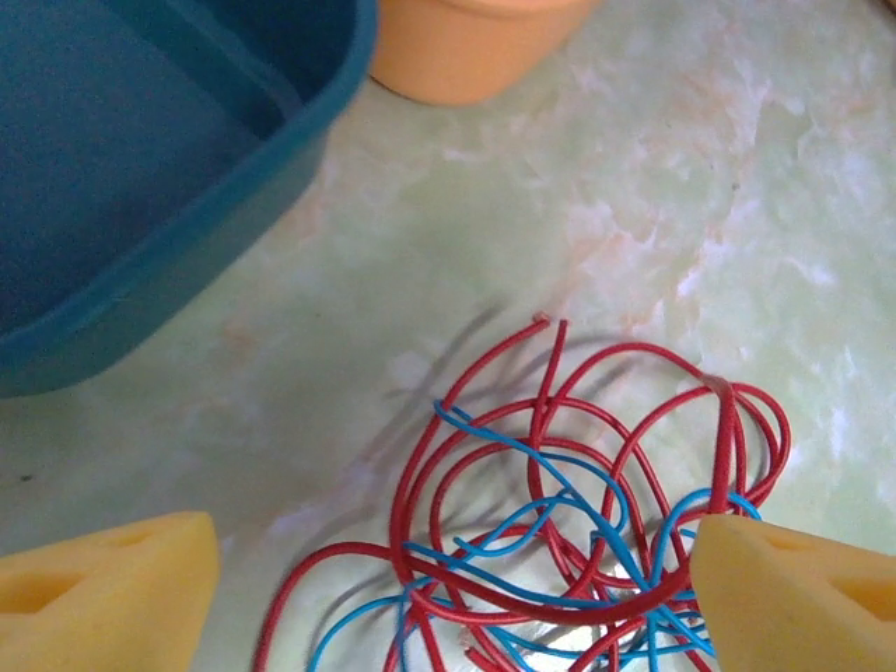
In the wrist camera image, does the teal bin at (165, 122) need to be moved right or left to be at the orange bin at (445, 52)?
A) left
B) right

B

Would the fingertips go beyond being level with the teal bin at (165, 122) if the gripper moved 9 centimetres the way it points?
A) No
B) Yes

A

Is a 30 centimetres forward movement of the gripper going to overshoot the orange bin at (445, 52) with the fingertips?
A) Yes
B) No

A

